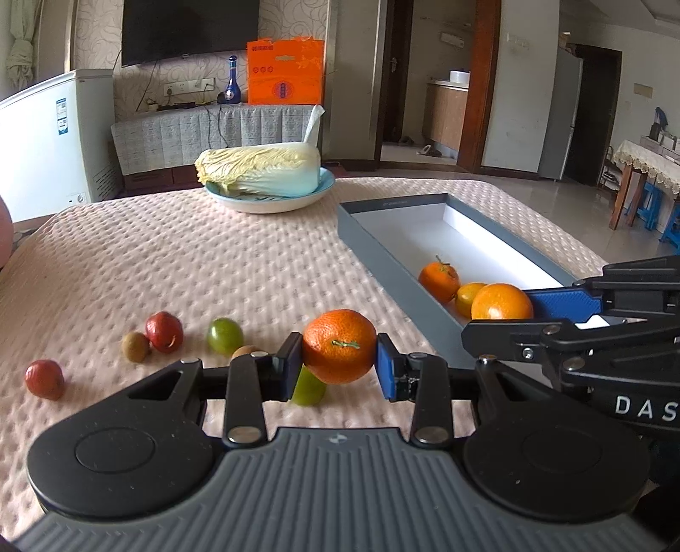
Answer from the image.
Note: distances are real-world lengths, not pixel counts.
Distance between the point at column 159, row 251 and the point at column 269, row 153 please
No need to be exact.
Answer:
8 in.
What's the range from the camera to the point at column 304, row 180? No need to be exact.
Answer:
18 in.
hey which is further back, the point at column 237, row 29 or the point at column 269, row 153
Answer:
The point at column 237, row 29.
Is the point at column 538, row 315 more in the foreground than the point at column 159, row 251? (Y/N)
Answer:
Y.
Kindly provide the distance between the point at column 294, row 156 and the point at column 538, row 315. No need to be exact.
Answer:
15 in.
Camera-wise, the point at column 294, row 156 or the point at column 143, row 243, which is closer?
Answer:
The point at column 143, row 243.
